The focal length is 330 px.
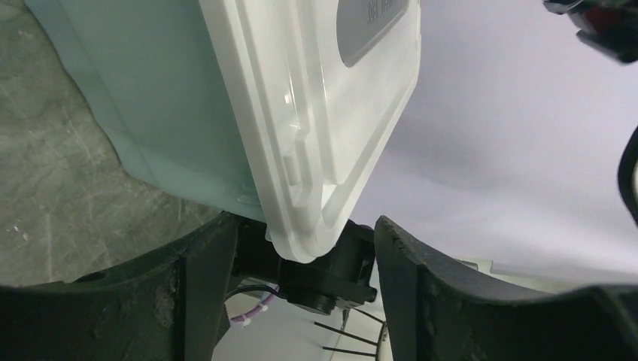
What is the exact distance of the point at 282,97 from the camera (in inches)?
4.97

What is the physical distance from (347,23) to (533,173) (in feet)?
1.507

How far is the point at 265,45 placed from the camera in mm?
111

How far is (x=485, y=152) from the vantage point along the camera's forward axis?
0.500 m

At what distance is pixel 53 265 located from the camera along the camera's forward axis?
0.633ft

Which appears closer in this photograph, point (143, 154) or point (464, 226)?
point (143, 154)

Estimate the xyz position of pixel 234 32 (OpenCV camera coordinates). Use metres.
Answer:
(-0.027, -0.048, 0.103)

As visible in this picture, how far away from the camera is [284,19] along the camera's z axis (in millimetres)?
117

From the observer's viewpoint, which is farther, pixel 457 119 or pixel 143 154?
pixel 457 119

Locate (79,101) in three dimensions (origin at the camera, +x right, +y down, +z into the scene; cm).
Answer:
(-14.5, -4.9, 19.5)

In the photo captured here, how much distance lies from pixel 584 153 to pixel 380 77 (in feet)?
1.338

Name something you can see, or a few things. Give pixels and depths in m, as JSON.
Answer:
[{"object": "white lid", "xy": [316, 113], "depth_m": 0.145}]

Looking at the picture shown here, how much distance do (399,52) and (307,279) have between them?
0.201m

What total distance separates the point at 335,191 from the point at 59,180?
0.534 feet

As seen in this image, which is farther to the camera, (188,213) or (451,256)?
(451,256)

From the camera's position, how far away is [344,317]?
70.5 cm

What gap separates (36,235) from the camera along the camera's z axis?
183 mm

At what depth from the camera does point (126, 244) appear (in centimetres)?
23.6
